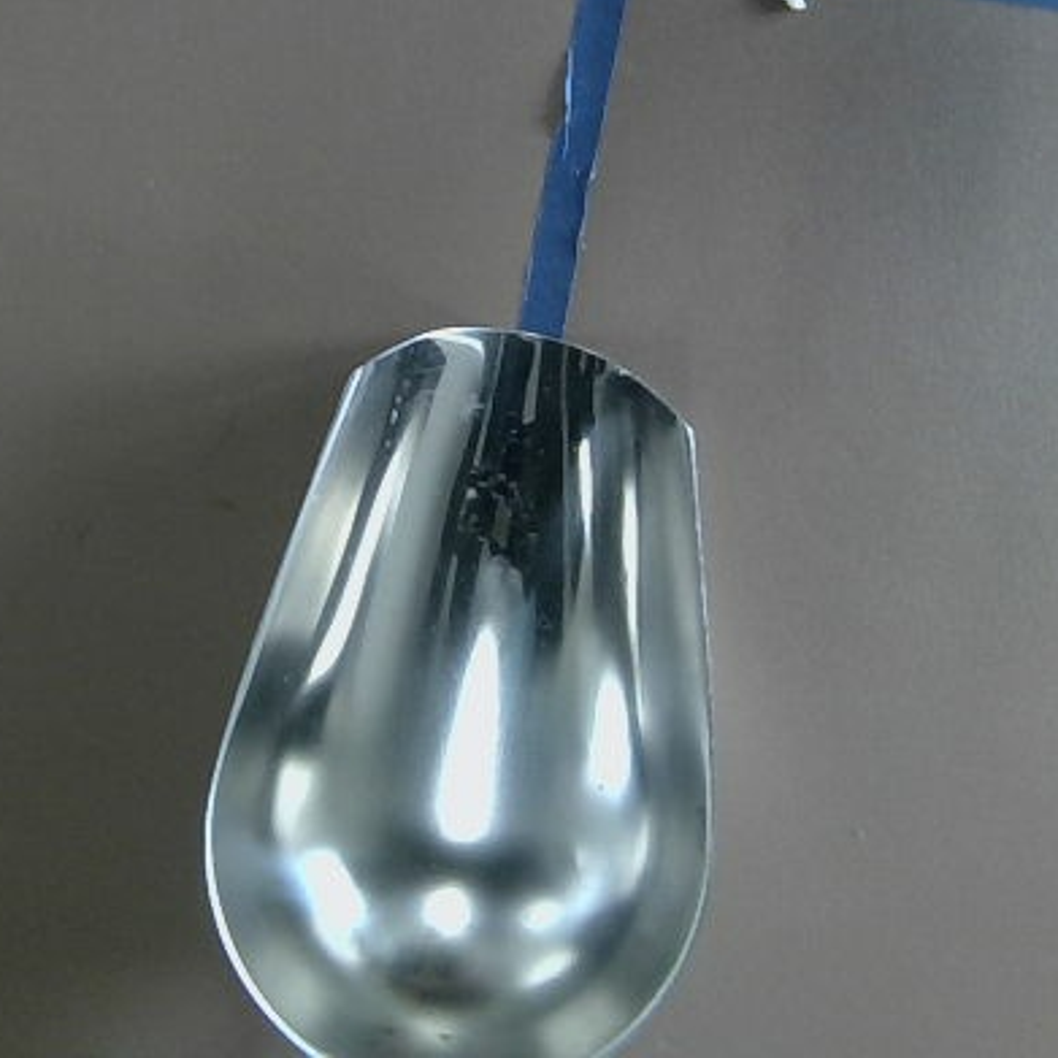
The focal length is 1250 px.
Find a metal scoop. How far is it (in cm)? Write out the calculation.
Location: (461, 802)
Endpoints: (239, 694), (707, 694)
Size in pixels = 707 - 239 = 468 px
Real size ≈ 9.5 cm
Distance from the camera = focal length · real size / size in pixels = 1250 · 9.5 / 468 = 25.4 cm
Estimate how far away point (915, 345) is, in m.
0.265
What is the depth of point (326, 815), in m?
0.254
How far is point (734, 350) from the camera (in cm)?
26.8
